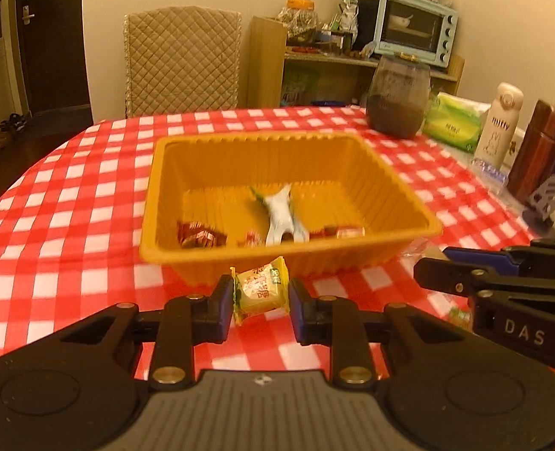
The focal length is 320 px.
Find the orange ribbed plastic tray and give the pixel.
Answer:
[228, 265]

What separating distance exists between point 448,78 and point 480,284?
146.8 centimetres

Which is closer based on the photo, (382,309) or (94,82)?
(382,309)

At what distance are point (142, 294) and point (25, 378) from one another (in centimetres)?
23.6

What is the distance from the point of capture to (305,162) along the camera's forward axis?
424 mm

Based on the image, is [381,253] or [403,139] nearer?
[381,253]

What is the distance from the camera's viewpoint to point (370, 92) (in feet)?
1.956

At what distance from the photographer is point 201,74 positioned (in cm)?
105.7

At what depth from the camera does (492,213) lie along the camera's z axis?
0.434 m

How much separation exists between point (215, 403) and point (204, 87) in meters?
1.203

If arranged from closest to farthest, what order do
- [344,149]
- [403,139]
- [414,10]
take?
[344,149] → [403,139] → [414,10]

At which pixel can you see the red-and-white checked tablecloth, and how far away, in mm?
[58, 235], 304 mm

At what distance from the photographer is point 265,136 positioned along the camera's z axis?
0.397 meters

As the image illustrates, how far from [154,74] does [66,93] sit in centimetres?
216.4

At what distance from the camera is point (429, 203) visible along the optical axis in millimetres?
434

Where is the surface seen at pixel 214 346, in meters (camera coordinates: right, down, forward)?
(-0.050, 0.099, 0.243)

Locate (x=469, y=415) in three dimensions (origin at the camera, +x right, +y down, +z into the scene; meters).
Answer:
(0.036, 0.036, 0.044)

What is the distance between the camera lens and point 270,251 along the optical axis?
239mm

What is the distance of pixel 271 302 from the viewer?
14.4cm

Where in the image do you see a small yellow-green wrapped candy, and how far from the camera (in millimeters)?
(258, 289), 147 millimeters
